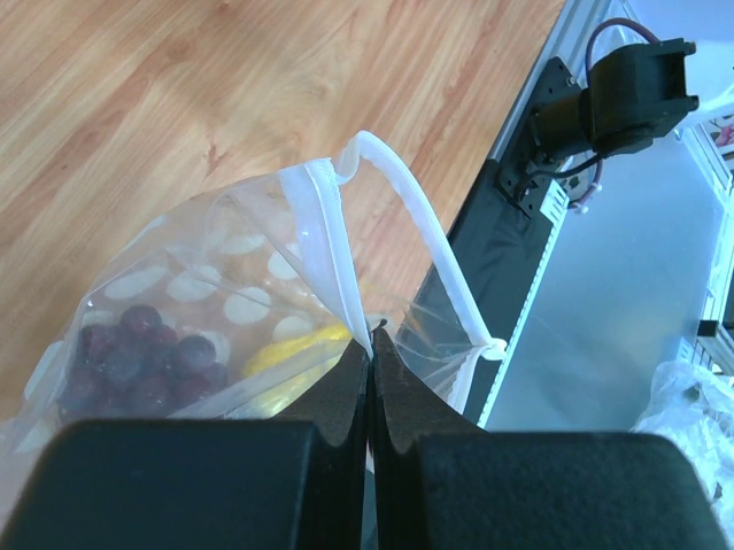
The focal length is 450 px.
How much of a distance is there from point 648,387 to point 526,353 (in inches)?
10.88

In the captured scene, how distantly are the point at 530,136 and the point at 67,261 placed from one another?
44.0 centimetres

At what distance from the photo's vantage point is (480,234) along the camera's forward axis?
0.45m

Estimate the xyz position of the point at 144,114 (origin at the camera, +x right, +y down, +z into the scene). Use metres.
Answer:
(-0.145, -0.104, 0.291)

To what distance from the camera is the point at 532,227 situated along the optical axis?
19.30 inches

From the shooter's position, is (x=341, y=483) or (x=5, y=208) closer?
(x=341, y=483)

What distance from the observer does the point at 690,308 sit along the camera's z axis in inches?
27.59

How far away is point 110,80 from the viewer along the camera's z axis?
11.09 inches

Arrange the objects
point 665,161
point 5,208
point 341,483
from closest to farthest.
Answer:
point 341,483 → point 5,208 → point 665,161

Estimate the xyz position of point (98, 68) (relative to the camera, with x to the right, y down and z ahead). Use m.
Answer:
(-0.167, -0.128, 0.278)

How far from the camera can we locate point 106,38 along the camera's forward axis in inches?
11.07

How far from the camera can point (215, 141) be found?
0.32 meters

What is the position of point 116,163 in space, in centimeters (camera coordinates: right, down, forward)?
(-15.7, -7.0, 28.2)

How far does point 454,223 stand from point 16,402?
0.36 m

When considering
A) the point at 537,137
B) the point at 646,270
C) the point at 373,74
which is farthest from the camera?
the point at 646,270

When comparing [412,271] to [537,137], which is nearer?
[412,271]

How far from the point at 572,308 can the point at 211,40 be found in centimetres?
46.2

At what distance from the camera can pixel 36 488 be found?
30mm

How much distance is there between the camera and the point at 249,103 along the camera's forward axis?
0.33 metres

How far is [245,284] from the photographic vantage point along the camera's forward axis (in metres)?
0.30

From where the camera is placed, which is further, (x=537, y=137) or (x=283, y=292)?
(x=537, y=137)

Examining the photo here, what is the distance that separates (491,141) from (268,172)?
9.91 inches

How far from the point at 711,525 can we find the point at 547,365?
51.0cm
